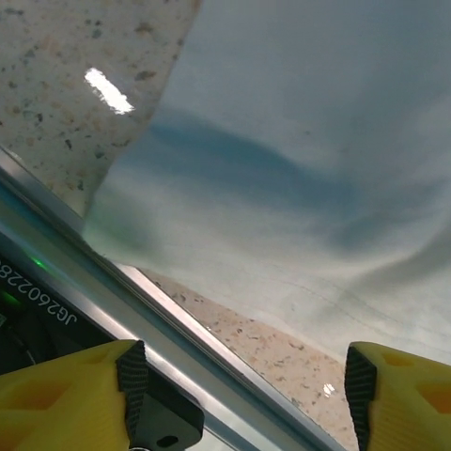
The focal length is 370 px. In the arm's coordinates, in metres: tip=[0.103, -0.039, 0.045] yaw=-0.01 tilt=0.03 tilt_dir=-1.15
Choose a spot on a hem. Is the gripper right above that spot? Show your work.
Hem: pixel (332, 283)
Where the gripper would land: (241, 271)
Error right in the picture ≈ 0.032 m
Error up in the picture ≈ -0.005 m
Picture right, in the arm's axes = (cos(yaw), sin(yaw)) = (cos(-0.01), sin(-0.01)) = (1.000, -0.010)
Picture up, in the arm's axes = (-sin(yaw), cos(yaw)) = (0.010, 1.000)
Move = error right × picture right + error up × picture up = 0.032 × (1.000, -0.010) + (-0.005) × (0.010, 1.000) = (0.032, -0.005) m
Target = tip + move = (0.103, -0.039) + (0.032, -0.005) = (0.135, -0.044) m
Distance to move = √(0.032² + (-0.005)²) = 0.032 m
Lined up (within 0.02 m)? 0.032 ≥ 0.02, so no
